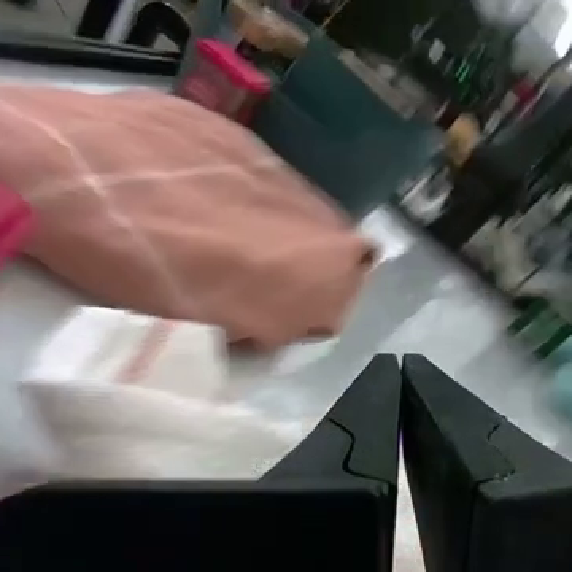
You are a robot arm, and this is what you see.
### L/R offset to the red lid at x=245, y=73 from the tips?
Left: 10.8 centimetres.

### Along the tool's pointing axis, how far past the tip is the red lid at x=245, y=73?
About 38.5 centimetres.

